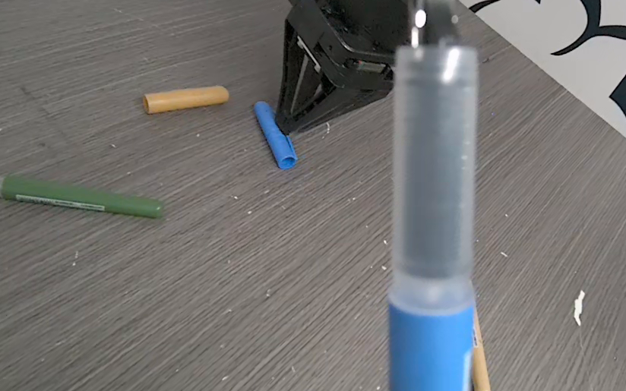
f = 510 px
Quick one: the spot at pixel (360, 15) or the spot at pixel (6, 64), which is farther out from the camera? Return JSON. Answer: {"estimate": "spot at pixel (6, 64)"}
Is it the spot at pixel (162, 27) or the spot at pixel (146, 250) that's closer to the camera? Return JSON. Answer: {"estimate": "spot at pixel (146, 250)"}
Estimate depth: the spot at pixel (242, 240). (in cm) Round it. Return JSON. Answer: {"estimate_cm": 35}
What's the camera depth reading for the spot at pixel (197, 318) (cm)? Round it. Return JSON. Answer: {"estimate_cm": 31}
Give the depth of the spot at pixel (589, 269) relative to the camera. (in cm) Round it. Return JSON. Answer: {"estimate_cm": 40}
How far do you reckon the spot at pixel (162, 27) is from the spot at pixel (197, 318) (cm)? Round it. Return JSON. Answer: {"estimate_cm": 26}
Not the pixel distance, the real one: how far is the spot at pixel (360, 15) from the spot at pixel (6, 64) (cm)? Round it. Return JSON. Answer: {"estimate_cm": 24}
